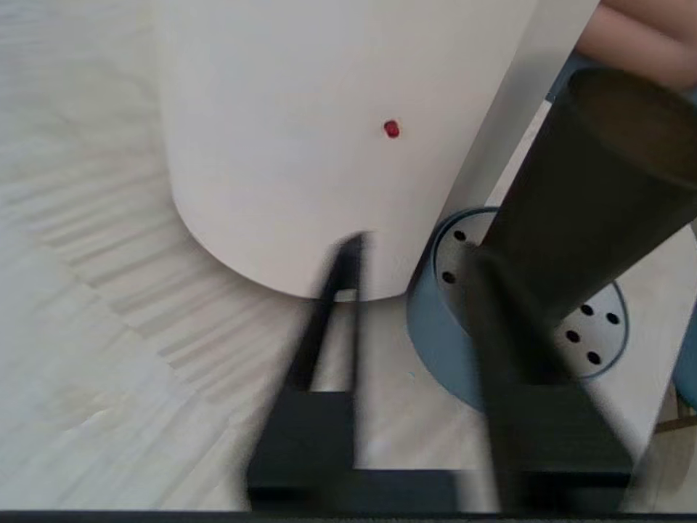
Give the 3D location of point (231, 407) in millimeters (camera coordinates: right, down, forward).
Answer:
(-62, 78, 255)

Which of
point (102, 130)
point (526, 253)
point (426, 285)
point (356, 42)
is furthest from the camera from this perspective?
point (102, 130)

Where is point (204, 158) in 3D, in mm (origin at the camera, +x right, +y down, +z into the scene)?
(-71, -50, 237)

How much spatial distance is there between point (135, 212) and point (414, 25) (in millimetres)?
244

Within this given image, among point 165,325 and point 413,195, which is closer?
point 413,195

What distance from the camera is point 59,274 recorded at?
0.292m

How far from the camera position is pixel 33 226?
0.311 m

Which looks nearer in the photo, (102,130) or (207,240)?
(207,240)

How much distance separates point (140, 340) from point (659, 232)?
0.264m

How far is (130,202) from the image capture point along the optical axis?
0.338m

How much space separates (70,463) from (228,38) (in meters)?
0.203

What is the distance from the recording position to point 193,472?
0.759 ft

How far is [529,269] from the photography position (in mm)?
224

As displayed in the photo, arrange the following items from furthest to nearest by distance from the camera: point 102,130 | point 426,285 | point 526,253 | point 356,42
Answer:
point 102,130 > point 426,285 > point 526,253 > point 356,42

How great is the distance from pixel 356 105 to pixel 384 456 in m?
0.177

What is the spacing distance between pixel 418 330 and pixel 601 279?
107 mm

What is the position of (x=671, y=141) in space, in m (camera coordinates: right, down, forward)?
(0.145, -0.054, 0.206)

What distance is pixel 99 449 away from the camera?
0.761 feet

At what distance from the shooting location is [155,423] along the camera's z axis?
24.4 centimetres

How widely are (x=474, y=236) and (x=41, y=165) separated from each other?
1.005 feet

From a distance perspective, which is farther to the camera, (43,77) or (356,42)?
(43,77)

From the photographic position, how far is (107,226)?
32.1cm

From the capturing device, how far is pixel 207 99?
0.210 meters
